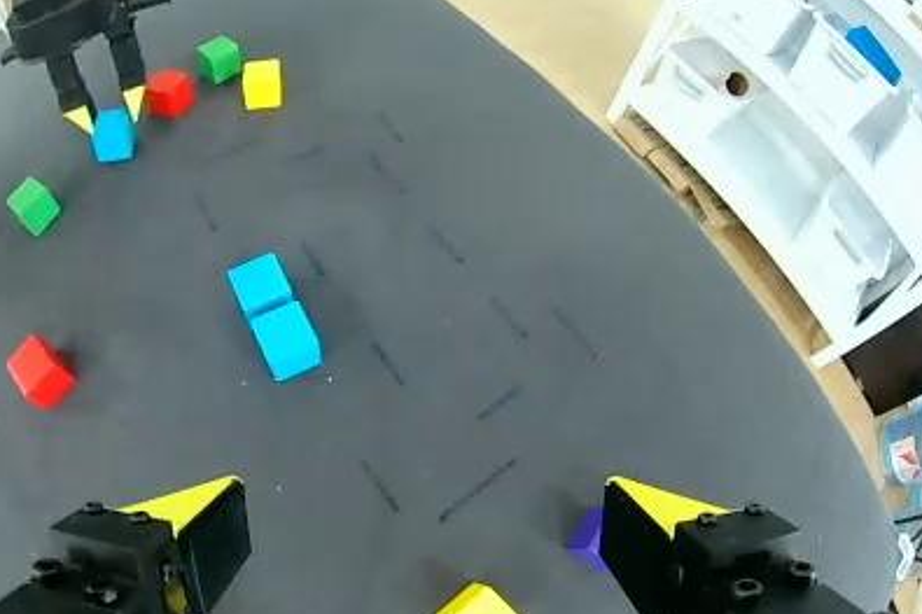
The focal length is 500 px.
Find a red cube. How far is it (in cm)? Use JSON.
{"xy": [40, 374], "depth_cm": 21.7}
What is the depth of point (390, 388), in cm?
28.5
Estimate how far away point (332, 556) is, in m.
0.236
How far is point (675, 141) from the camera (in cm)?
138.9
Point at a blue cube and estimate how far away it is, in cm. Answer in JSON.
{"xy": [257, 283], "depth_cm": 27.1}
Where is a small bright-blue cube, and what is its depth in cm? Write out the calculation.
Position in the image: (283, 330)
Edge pixels: (273, 309), (302, 372)
Span in the image = sqrt((302 - 273)**2 + (372 - 309)**2) = 69 px
Physical span ~ 3.9 cm
Distance = focal length * physical span / span in the image = 500 * 3.9 / 69 = 28.3 cm
